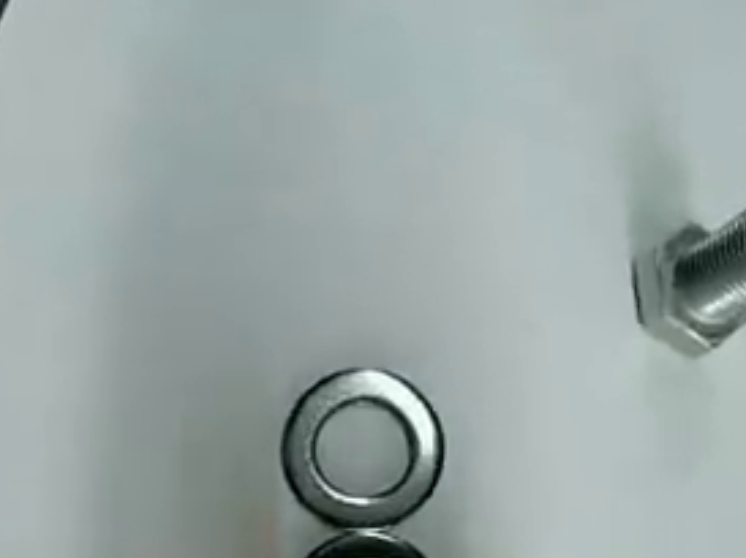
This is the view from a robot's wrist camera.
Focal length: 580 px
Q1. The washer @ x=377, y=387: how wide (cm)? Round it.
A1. 4

